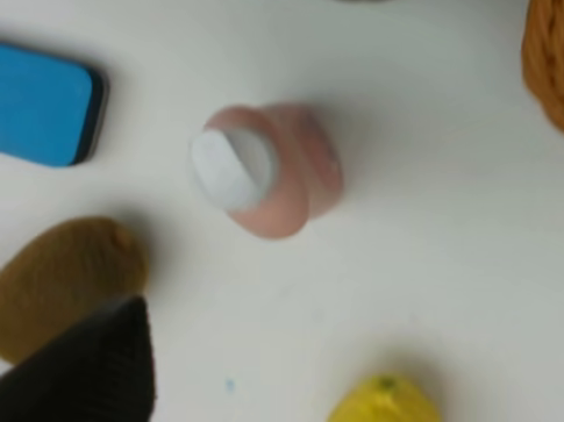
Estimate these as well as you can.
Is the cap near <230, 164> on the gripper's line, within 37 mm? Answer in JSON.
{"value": false}

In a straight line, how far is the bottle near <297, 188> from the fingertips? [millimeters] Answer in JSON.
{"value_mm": 137}

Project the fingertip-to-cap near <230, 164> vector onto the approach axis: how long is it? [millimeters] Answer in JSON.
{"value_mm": 107}

